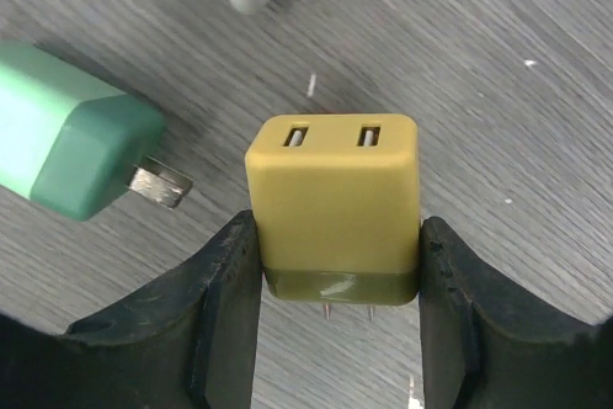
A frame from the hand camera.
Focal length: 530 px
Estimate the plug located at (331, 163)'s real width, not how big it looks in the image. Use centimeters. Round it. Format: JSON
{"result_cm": 4}
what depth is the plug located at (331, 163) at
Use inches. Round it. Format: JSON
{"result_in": 5}
